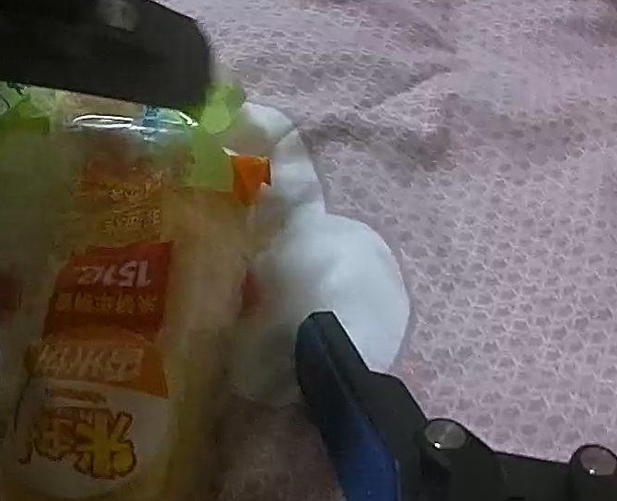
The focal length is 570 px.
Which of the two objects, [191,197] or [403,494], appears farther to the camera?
[191,197]

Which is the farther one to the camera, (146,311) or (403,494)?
(146,311)

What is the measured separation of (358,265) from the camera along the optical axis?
13.5 centimetres

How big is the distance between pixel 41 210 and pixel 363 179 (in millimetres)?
82

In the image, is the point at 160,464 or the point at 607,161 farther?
the point at 607,161

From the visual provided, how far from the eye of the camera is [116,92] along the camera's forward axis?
0.289ft

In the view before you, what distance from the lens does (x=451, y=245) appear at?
13.6cm

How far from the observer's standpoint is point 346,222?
0.460 ft

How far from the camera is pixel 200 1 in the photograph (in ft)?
0.55

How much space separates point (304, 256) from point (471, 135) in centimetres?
5.8

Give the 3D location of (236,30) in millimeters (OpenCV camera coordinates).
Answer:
(-20, -66, 159)

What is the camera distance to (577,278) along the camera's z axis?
0.13 m

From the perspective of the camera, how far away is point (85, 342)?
10.1 centimetres

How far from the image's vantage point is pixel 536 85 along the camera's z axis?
0.16 m

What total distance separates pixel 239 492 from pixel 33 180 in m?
0.09

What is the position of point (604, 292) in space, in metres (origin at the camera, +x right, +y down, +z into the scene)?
(0.075, 0.013, 0.127)

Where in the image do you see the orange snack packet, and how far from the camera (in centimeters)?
(101, 360), 9.8 centimeters

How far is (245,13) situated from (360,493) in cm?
13.8
